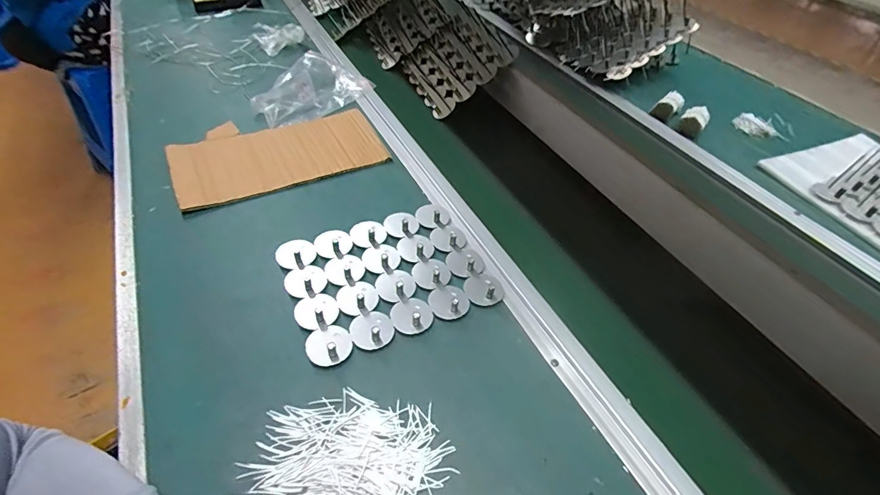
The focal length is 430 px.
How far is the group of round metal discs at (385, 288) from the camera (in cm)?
50.0
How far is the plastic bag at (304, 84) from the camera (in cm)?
76.7
